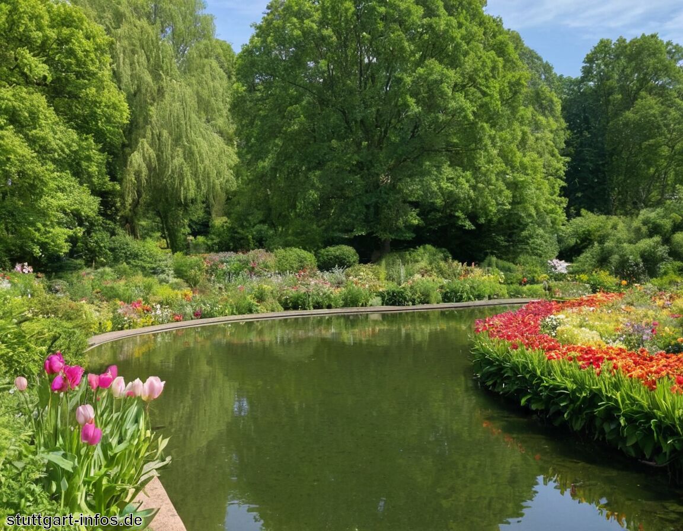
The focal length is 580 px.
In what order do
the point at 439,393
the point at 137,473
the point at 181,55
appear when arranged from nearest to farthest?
the point at 137,473 → the point at 439,393 → the point at 181,55

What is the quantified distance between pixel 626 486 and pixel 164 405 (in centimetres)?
518

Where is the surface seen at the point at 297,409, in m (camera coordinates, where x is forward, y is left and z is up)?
(7.05, 0.53, -1.73)

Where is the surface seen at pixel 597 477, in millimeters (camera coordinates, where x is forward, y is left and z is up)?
(5168, -2261, -1878)

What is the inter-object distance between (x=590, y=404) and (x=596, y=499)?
1.44 metres

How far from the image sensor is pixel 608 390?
18.6ft

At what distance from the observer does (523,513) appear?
14.7 feet

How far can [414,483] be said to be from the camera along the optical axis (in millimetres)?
4934

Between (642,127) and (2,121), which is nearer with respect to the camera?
(2,121)

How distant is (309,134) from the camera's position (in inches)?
1041

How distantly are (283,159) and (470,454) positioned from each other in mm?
22217

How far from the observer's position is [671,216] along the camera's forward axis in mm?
20562

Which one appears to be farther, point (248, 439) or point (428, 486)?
point (248, 439)

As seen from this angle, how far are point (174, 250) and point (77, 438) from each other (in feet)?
79.1

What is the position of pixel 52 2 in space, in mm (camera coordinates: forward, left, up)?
(19531, 9652, 8781)

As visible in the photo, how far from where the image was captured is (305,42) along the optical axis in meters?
25.1

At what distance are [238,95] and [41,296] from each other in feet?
59.3

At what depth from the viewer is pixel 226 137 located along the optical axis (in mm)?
30516

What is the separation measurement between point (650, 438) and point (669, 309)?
5286 millimetres

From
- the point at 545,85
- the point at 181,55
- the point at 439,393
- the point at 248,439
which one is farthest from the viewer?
the point at 545,85

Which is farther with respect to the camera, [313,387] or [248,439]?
[313,387]

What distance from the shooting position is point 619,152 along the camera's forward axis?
4116cm

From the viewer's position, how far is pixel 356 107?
24.7 m
